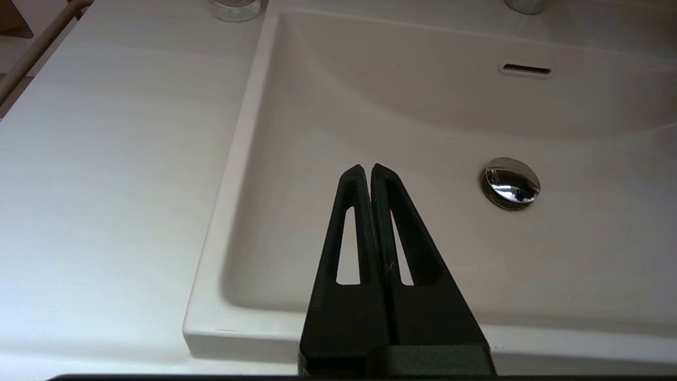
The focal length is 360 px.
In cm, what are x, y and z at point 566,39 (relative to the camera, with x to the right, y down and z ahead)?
(26.2, -17.4, 40.8)

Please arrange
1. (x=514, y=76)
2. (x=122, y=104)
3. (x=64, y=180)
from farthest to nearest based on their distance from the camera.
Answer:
(x=514, y=76)
(x=122, y=104)
(x=64, y=180)

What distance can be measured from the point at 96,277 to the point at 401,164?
1.075 ft

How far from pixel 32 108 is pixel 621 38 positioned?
65.7 cm

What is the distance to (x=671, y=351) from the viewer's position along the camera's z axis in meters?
0.23

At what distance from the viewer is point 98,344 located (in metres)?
0.26

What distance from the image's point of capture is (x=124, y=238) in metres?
0.30

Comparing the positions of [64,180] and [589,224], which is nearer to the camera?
[64,180]

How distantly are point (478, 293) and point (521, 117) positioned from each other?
241 mm

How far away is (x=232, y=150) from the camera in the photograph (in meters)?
0.29

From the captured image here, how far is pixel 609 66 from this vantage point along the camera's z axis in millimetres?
412

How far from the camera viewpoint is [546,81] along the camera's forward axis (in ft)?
1.40

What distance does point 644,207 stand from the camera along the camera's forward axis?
412 millimetres

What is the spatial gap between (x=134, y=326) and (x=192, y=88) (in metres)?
0.25

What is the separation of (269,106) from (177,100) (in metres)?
0.12

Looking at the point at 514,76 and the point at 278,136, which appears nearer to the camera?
the point at 278,136

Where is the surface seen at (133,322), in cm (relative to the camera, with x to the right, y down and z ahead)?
(-15.6, 10.1, 26.7)

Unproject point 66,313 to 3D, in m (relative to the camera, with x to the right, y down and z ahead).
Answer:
(-0.206, 0.093, 0.265)

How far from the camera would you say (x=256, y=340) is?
0.22m

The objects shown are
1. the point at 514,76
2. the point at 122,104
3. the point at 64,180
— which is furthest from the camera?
the point at 514,76

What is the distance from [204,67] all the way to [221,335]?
31.2 centimetres

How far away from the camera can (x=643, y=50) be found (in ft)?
1.35

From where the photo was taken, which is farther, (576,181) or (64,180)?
(576,181)
